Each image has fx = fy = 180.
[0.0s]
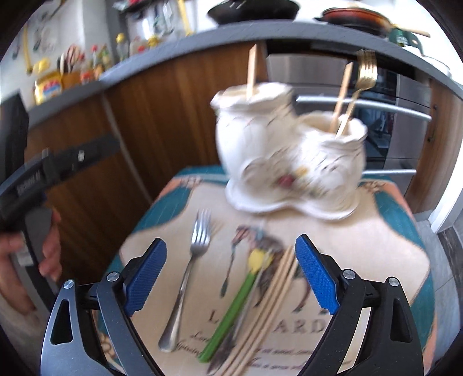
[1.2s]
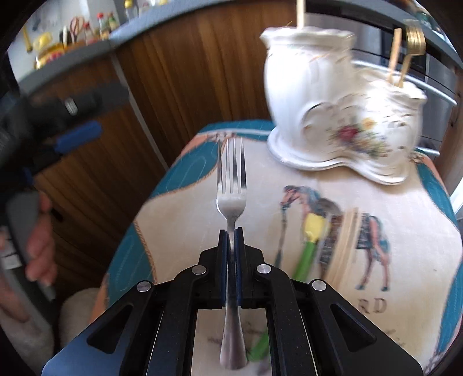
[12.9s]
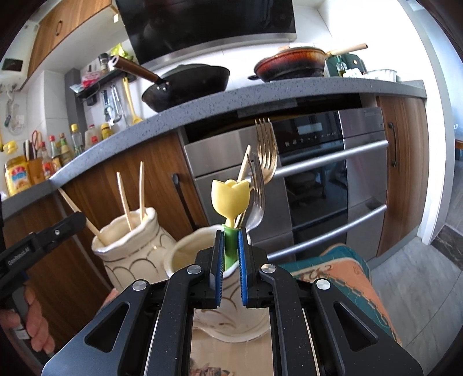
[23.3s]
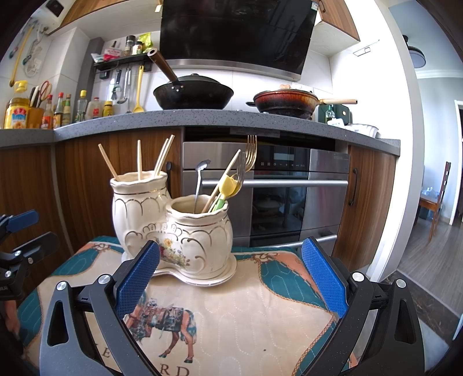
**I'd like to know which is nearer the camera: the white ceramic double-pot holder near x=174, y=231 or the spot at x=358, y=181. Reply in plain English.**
That would be the white ceramic double-pot holder near x=174, y=231.

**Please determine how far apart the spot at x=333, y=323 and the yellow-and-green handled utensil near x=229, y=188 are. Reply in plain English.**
Somewhere around 22.6 cm.

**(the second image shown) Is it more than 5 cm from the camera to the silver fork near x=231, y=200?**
yes

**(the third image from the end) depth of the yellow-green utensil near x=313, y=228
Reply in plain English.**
14.8 cm.

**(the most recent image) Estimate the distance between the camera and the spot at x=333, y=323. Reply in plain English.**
Roughly 14.6 cm.

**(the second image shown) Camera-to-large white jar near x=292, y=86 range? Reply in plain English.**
11.9 cm, roughly.

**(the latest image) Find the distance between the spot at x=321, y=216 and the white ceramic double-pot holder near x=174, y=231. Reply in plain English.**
Estimated: 56.5 cm.

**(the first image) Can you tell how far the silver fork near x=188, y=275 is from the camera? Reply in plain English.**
I'd say 18.4 cm.

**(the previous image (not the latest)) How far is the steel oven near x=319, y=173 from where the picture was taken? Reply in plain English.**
Looks like 41.1 cm.

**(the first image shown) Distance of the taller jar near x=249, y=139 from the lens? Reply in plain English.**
I'd estimate 16.2 cm.

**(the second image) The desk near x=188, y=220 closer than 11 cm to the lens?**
no

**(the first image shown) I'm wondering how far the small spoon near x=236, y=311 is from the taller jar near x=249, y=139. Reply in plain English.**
approx 16.5 cm

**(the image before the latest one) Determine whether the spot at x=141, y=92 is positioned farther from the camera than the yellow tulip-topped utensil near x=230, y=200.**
yes

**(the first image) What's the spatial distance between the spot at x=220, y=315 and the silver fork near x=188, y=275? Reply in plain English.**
Roughly 6.1 cm.

